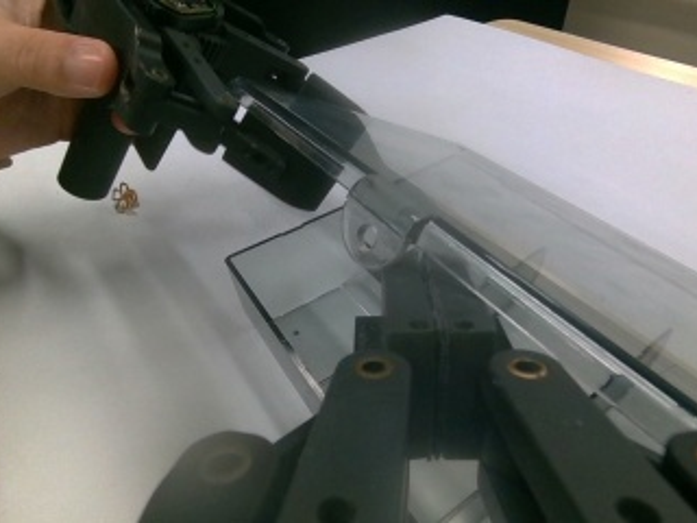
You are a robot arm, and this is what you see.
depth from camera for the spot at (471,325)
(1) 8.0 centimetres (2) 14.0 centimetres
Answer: (1) 8.0 centimetres
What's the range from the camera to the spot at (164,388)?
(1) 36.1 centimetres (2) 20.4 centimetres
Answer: (2) 20.4 centimetres
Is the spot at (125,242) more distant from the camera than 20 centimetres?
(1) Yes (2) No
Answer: (1) Yes
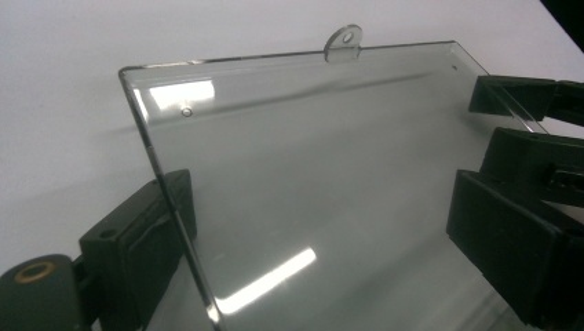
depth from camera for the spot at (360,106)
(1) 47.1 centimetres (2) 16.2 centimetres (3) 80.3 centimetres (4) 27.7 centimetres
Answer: (2) 16.2 centimetres
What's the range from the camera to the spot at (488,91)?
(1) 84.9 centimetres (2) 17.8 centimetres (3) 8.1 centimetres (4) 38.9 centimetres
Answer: (2) 17.8 centimetres
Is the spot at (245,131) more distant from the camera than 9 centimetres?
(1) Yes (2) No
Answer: (1) Yes
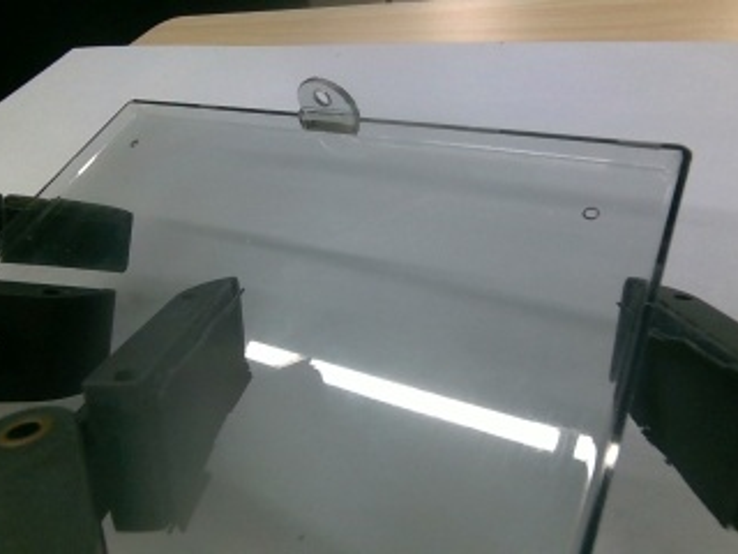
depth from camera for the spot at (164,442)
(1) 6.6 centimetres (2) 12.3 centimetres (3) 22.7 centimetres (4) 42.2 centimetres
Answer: (1) 6.6 centimetres
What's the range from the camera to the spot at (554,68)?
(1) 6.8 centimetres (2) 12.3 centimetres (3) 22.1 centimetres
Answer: (3) 22.1 centimetres
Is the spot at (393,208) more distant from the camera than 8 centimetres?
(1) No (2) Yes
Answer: (2) Yes
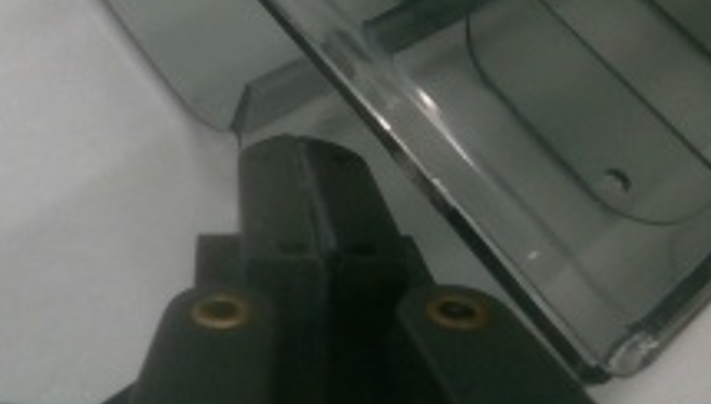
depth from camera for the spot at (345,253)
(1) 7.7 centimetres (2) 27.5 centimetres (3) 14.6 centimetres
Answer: (1) 7.7 centimetres
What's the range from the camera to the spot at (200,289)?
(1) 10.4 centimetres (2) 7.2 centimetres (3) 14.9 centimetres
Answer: (2) 7.2 centimetres
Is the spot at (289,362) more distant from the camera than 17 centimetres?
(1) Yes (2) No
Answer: (2) No
